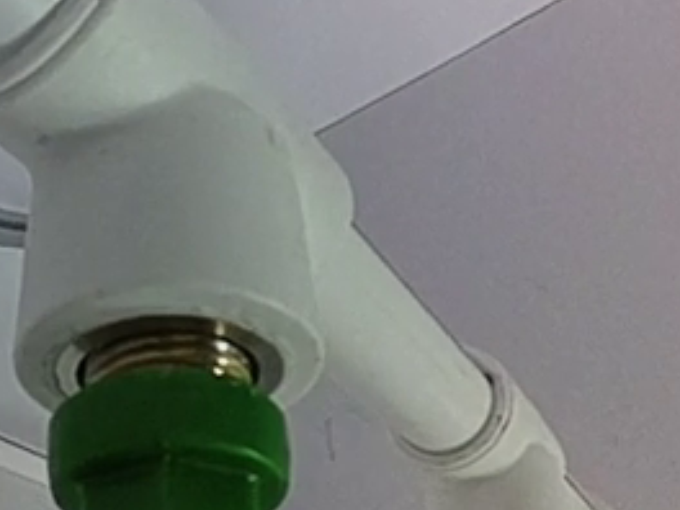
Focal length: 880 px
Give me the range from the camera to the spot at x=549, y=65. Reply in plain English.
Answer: Somewhere near 87.5 centimetres.
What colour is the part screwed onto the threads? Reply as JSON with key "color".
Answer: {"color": "green"}
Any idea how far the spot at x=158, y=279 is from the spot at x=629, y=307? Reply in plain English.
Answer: Around 80.9 centimetres.
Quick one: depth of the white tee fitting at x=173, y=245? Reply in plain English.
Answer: 9.3 centimetres, roughly.
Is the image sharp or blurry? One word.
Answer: Blurry
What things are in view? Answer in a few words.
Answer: White pipes and fittings, a green plastic part, brass threads
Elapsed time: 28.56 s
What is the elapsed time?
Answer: The elapsed time is 28.56 s.
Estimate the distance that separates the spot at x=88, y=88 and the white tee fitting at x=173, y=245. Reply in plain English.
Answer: It's about 2.7 centimetres.
